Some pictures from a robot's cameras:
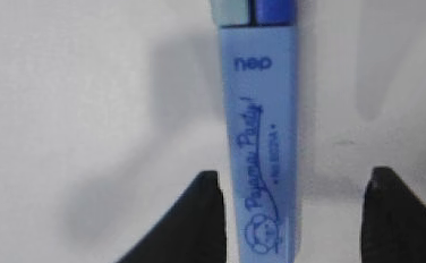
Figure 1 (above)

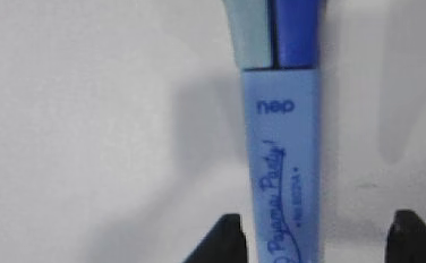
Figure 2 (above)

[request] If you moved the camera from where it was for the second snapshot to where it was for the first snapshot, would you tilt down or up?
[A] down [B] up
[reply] A
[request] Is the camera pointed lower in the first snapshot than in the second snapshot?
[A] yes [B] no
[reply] A
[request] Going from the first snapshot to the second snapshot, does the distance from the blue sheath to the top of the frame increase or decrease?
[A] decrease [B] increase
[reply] B
